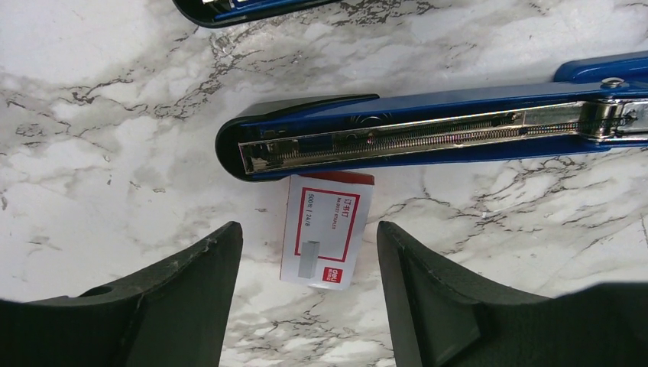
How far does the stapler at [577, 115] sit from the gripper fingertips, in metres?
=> roughly 0.111 metres
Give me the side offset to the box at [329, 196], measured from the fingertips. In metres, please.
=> Best guess: 0.009 metres right.
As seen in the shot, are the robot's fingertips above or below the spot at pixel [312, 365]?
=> In the shot, the robot's fingertips are above the spot at pixel [312, 365].
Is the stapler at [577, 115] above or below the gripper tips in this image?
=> The stapler at [577, 115] appears above the gripper tips in the image.
